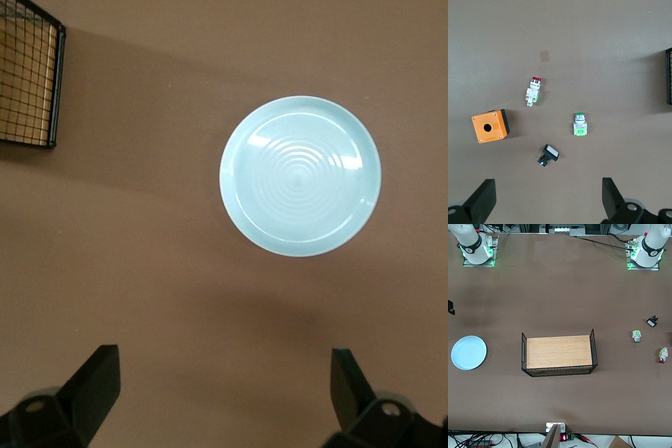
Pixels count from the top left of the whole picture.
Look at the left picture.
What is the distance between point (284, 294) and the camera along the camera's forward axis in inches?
17.75

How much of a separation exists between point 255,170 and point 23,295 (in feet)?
1.231

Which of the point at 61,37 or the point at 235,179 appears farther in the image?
the point at 61,37

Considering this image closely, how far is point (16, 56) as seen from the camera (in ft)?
1.569

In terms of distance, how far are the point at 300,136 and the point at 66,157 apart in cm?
30.8

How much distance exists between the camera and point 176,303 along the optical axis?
0.484 metres

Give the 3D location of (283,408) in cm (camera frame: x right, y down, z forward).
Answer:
(7.8, 24.3, 46.7)

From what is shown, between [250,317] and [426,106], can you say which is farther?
[250,317]

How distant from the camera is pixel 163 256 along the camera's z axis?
480mm

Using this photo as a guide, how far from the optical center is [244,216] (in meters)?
0.438

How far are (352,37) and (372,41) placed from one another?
23 millimetres

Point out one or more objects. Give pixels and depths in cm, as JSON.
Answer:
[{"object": "plate", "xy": [300, 178], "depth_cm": 42.5}]

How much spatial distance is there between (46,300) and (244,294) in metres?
0.284

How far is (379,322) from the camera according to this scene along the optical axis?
0.428m

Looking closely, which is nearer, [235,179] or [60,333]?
[235,179]

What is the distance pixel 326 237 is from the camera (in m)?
0.423

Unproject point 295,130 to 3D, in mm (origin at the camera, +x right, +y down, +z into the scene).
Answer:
(84, -110, 419)

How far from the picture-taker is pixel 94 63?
1.549 ft
